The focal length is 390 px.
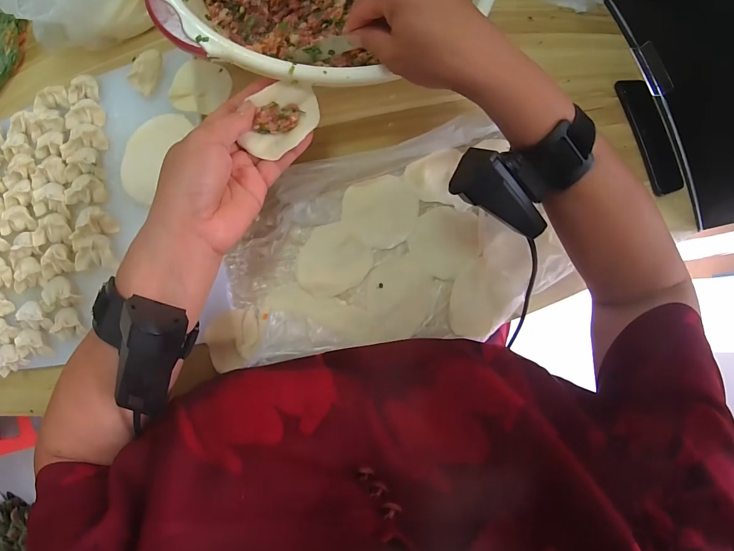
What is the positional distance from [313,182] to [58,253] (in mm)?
251

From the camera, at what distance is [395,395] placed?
237mm

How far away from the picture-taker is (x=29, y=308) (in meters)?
0.266

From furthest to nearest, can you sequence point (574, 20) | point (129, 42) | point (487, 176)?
point (574, 20)
point (129, 42)
point (487, 176)

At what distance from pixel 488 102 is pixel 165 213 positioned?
0.208 metres

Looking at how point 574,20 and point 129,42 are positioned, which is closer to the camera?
point 129,42

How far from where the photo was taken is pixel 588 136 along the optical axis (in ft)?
0.669

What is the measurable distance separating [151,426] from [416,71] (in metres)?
0.292

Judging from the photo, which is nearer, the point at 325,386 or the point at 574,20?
the point at 325,386

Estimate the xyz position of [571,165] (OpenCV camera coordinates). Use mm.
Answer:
(129, -64, 208)

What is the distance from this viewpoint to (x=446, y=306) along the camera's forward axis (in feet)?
1.158

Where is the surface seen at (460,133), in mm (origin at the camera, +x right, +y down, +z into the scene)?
(87, -124, 323)

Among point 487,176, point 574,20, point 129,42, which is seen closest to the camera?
point 487,176

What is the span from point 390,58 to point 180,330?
212 mm

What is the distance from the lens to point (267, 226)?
1.104ft

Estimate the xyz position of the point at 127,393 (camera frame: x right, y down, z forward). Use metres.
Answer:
(-0.138, 0.074, 0.188)

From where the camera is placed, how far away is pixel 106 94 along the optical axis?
304 mm

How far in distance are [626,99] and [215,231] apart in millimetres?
515

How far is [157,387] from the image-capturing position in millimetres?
198

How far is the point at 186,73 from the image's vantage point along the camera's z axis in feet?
1.049

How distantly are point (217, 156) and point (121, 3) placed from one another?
0.287 metres

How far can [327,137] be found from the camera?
36.2 cm
